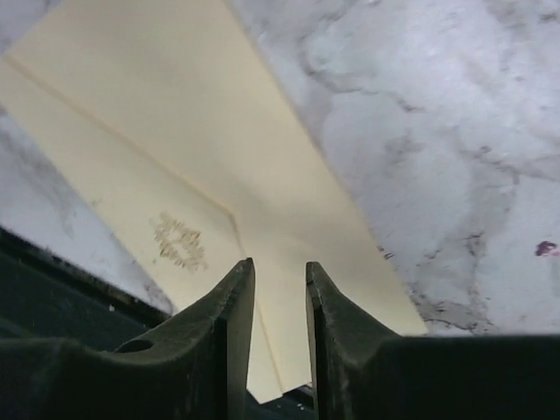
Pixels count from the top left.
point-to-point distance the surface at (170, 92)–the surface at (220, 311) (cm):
11.3
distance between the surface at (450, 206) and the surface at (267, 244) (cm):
8.9
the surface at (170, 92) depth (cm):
17.4
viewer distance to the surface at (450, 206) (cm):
18.1
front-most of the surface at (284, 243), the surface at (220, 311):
surface at (220, 311)
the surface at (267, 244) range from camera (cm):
19.7
